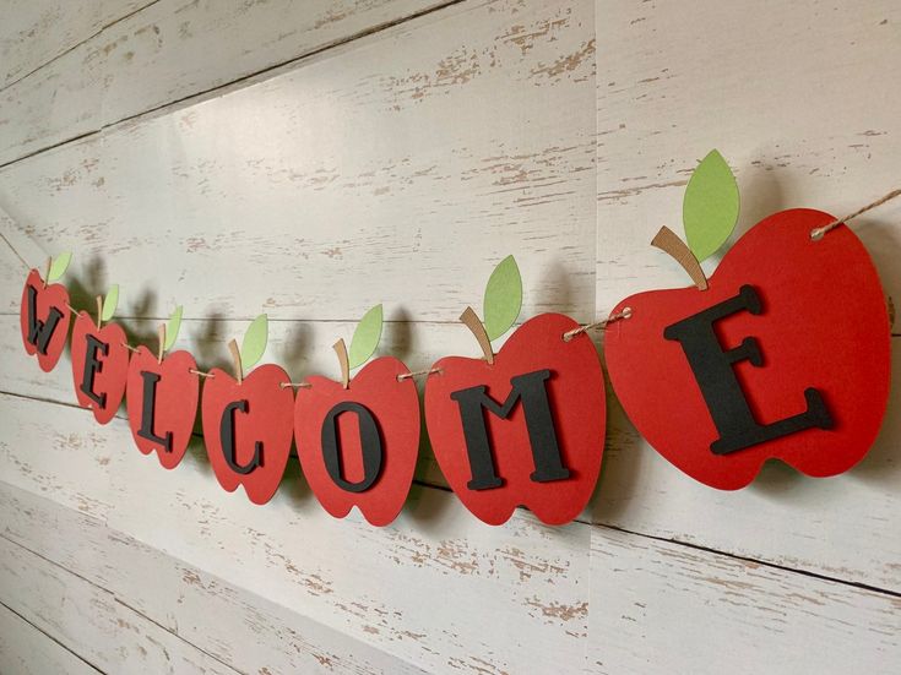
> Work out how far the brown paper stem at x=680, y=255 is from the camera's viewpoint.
14.9 inches.
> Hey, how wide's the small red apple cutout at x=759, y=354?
5.1 inches.
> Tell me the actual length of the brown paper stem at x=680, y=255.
1.3 inches.
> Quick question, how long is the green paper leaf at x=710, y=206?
1.9 inches.
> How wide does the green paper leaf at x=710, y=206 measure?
1.0 inches.
